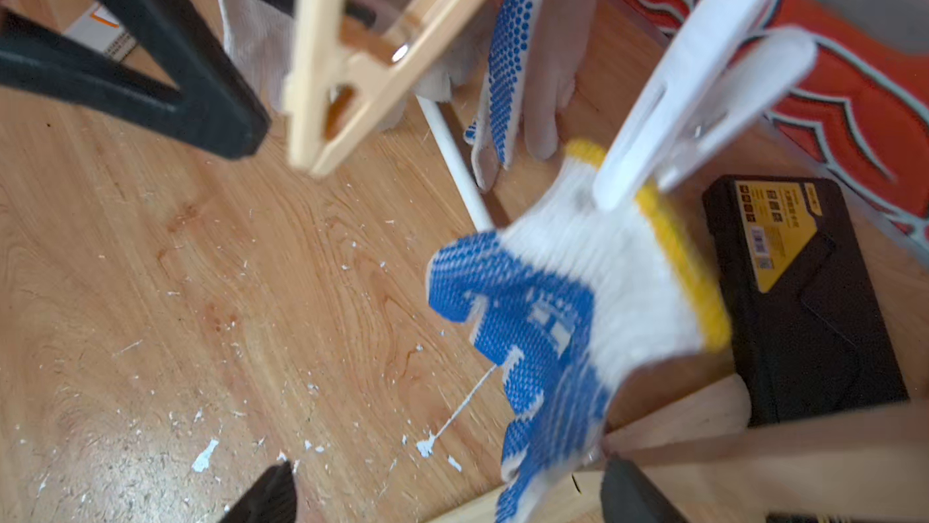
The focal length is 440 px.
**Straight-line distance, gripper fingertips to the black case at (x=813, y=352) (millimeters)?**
295 mm.

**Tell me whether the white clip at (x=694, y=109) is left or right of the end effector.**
Right.

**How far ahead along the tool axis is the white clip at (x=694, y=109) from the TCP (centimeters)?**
3 cm.

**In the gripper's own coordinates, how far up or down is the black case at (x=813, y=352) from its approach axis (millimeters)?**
Down 100 mm.

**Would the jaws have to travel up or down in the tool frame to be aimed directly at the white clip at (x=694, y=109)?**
Up.

